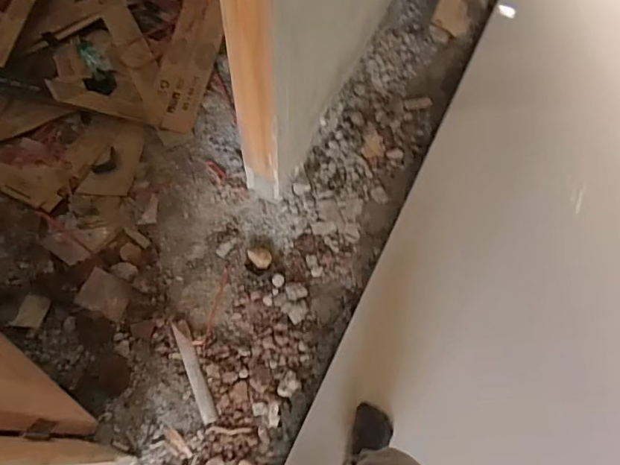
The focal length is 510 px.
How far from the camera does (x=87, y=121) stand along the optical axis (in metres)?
1.58

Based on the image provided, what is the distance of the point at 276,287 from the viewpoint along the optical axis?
55.87 inches

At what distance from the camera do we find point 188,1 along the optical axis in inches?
66.02

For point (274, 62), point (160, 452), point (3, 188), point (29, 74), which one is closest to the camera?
point (274, 62)

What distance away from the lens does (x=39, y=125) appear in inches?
60.97

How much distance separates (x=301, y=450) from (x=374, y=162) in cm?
82.5

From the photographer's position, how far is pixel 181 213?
1498 mm

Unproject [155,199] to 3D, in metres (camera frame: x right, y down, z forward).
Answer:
(-0.457, -0.098, 1.516)

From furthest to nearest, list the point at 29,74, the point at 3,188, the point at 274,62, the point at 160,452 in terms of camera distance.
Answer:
the point at 29,74, the point at 3,188, the point at 160,452, the point at 274,62

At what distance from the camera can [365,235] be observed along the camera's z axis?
1.47m

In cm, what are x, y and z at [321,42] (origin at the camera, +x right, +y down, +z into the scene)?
(2.6, -42.5, 114.9)

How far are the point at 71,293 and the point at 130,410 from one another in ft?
1.16

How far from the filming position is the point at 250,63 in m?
0.98

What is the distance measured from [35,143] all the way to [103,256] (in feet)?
1.40

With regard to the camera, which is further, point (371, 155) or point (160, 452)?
point (371, 155)

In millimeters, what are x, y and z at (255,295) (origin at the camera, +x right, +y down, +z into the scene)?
(-149, 174, 1415)

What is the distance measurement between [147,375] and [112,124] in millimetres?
772

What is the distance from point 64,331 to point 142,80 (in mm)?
801

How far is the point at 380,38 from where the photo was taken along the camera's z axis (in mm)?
1698

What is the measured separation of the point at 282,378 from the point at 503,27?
139.9 cm

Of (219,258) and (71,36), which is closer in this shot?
(219,258)

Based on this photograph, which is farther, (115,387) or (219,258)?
(219,258)

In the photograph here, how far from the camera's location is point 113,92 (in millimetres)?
1616
